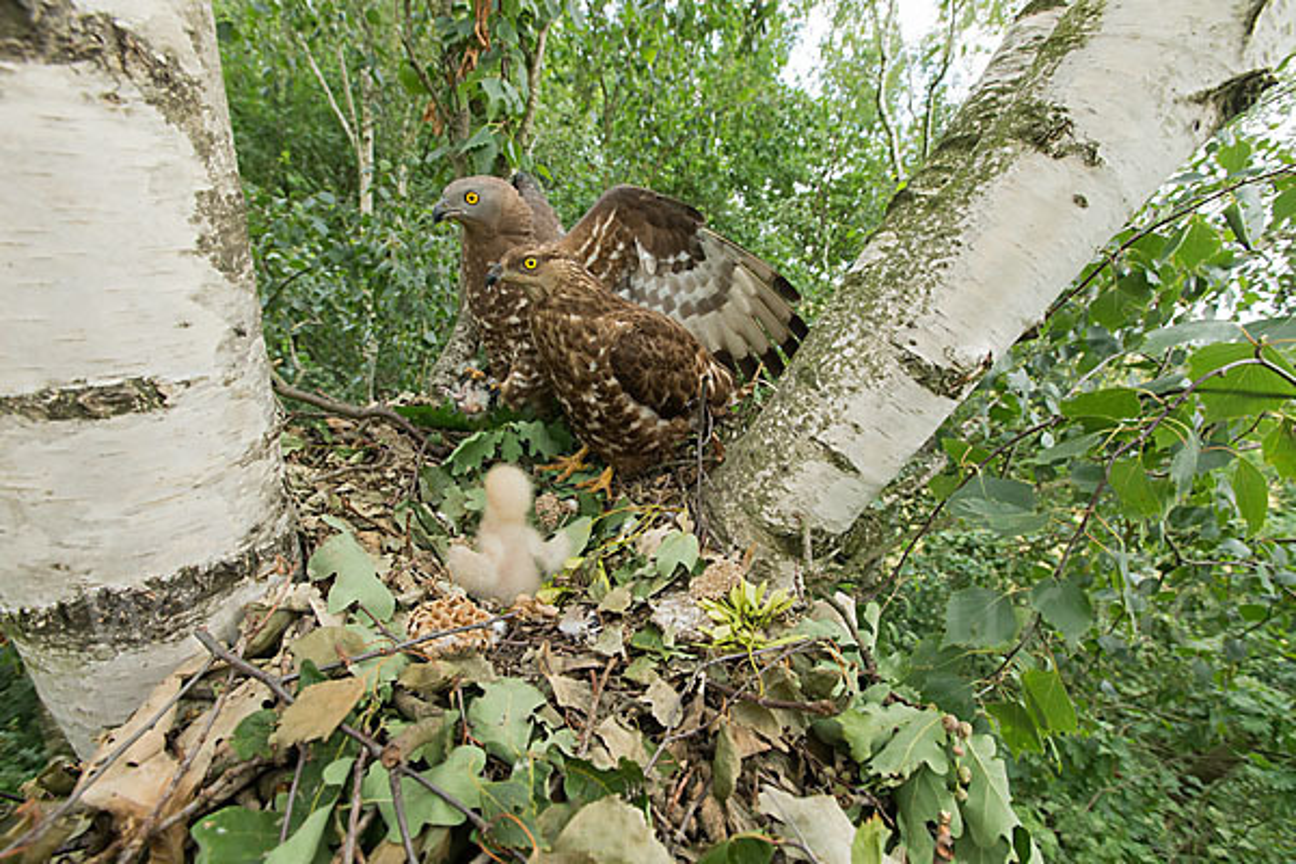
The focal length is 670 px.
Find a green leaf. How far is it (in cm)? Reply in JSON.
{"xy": [424, 798], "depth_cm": 42.7}
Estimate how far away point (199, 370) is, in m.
0.476
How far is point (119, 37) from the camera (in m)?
0.414
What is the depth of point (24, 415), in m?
0.426
